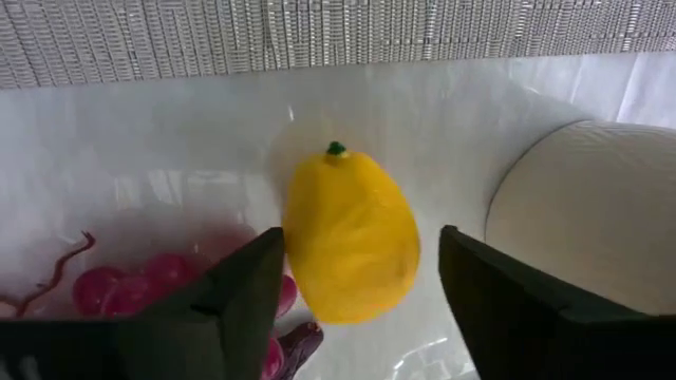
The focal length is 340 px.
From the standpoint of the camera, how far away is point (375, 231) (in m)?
0.103

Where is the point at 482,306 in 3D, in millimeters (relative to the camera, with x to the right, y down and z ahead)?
(34, 28, 80)

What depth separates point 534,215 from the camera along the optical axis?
0.137 meters

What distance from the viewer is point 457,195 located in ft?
0.553

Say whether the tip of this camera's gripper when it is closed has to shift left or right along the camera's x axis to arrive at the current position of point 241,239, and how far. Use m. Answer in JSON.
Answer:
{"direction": "left", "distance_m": 0.050}

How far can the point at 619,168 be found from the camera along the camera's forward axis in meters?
0.123

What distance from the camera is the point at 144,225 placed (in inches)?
5.08

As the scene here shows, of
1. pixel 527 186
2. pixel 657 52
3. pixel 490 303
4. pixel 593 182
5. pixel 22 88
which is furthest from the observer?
pixel 657 52

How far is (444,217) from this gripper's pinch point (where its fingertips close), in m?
0.077

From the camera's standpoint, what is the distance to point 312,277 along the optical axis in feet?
0.341

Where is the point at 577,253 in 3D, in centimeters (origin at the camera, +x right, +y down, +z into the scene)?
(8.4, 2.3, 11.7)

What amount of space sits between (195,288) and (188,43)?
8.1 cm

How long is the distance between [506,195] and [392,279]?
0.081m

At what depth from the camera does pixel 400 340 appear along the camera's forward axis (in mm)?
202

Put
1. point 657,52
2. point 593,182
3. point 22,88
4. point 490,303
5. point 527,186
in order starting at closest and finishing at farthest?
1. point 490,303
2. point 22,88
3. point 593,182
4. point 527,186
5. point 657,52

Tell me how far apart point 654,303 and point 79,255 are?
186mm

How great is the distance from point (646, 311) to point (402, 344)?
13.3cm

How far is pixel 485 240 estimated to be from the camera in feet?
0.571

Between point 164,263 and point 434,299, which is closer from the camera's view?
point 164,263

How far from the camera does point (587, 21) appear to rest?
14.9 cm

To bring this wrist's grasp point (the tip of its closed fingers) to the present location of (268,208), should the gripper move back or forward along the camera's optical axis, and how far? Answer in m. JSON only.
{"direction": "forward", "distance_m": 0.032}

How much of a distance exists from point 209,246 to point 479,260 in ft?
0.343

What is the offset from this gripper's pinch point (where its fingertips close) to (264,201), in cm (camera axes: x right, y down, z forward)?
(-3.9, -1.3, 3.0)

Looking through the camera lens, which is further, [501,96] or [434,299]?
[434,299]

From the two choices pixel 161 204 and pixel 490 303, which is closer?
pixel 490 303

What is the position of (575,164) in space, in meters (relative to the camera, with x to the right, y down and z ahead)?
(0.096, -0.009, 0.136)

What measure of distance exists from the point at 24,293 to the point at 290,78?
0.127m
